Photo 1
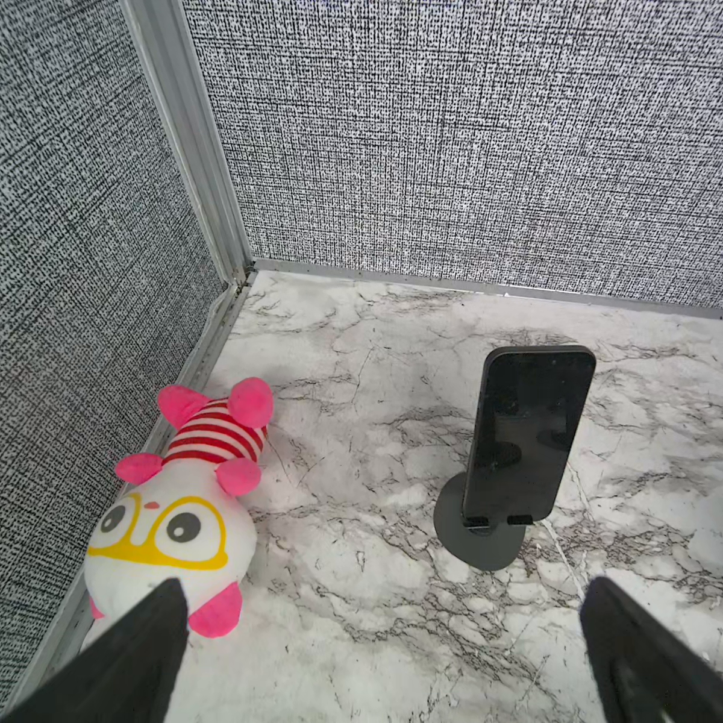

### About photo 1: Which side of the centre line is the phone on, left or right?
Right.

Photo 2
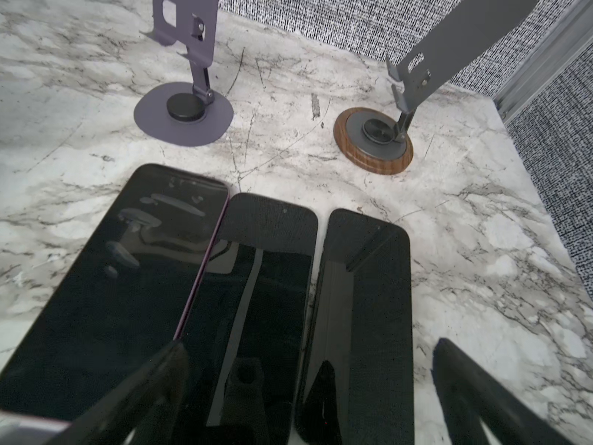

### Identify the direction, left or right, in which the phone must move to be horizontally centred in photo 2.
Right.

